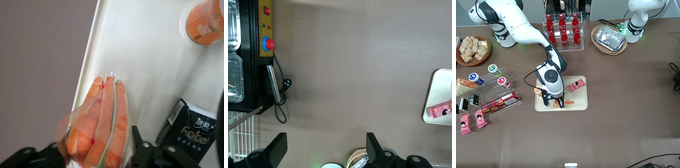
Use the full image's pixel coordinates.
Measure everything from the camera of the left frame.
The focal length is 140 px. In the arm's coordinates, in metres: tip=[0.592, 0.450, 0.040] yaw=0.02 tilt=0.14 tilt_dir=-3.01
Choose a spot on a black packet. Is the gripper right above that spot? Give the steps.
Black packet: at (189, 130)
Where the gripper would land: (111, 116)
Offset right in the image: about 0.096 m
Offset up in the image: about -0.003 m
Image right, in the arm's axes = (cos(yaw), sin(yaw)) = (cos(0.02), sin(0.02)) = (1.000, 0.020)
Image up, in the arm's axes = (-sin(yaw), cos(yaw)) = (-0.020, 1.000)
Move = offset right * image right + offset up * image up = 0.096 * (1.000, 0.020) + (-0.003) * (-0.020, 1.000) = (0.096, -0.001) m
New position = tip + move = (0.592, 0.450) + (0.096, -0.001) = (0.688, 0.449) m
Length of the move = sqrt(0.096^2 + (-0.001)^2) = 0.096 m
Lined up (within 0.02 m)? 0.096 >= 0.02, so no
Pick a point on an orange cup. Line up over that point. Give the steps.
Orange cup: at (206, 21)
Where the gripper would land: (111, 116)
Offset right in the image: about 0.101 m
Offset up in the image: about 0.114 m
Image right, in the arm's axes = (cos(yaw), sin(yaw)) = (cos(0.02), sin(0.02)) = (1.000, 0.020)
Image up, in the arm's axes = (-sin(yaw), cos(yaw)) = (-0.020, 1.000)
Move = offset right * image right + offset up * image up = 0.101 * (1.000, 0.020) + 0.114 * (-0.020, 1.000) = (0.099, 0.116) m
New position = tip + move = (0.592, 0.450) + (0.099, 0.116) = (0.691, 0.566) m
Length of the move = sqrt(0.099^2 + 0.116^2) = 0.153 m
Lined up to begin with (within 0.02 m)? 0.153 >= 0.02, so no
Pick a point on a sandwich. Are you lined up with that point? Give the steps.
Sandwich: at (99, 126)
Where the gripper would land: (111, 116)
Offset right in the image: about 0.004 m
Offset up in the image: about 0.025 m (measured parallel to the ground, though from here the point appears below the landing spot)
Image right, in the arm's axes = (cos(yaw), sin(yaw)) = (cos(0.02), sin(0.02)) = (1.000, 0.020)
Image up, in the arm's axes = (-sin(yaw), cos(yaw)) = (-0.020, 1.000)
Move = offset right * image right + offset up * image up = 0.004 * (1.000, 0.020) + 0.025 * (-0.020, 1.000) = (0.004, 0.025) m
New position = tip + move = (0.592, 0.450) + (0.004, 0.025) = (0.596, 0.475) m
Length of the move = sqrt(0.004^2 + 0.025^2) = 0.025 m
Lined up (within 0.02 m)? 0.025 >= 0.02, so no
